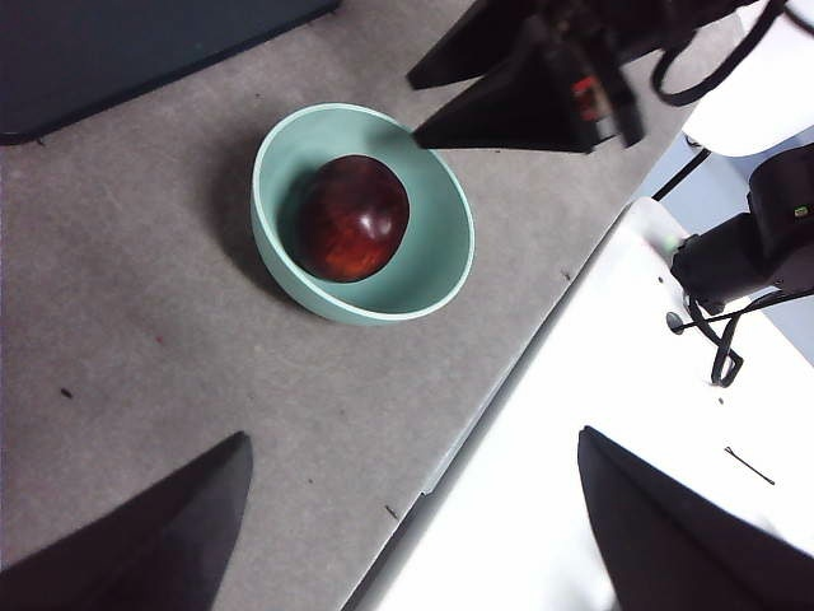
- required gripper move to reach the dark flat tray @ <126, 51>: Left 15.5 cm, up 9.0 cm, forward 23.1 cm.
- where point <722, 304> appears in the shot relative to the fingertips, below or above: Above.
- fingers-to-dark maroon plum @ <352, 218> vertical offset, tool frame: Up 1.3 cm.
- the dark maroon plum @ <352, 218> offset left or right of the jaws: Left 3.2 cm.
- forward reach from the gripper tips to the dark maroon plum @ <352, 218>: 17.3 cm.
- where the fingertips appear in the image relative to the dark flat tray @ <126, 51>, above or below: Below.
